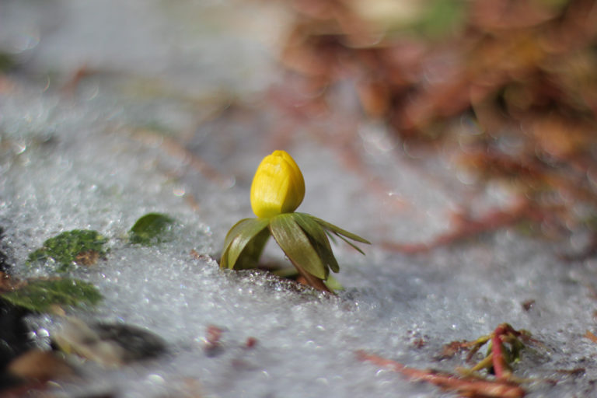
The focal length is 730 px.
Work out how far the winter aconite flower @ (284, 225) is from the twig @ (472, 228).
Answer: 10.0 centimeters
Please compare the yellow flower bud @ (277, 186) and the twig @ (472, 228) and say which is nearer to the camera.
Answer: The yellow flower bud
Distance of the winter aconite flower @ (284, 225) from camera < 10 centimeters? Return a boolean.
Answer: False
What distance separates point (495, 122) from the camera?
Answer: 32.5 centimeters
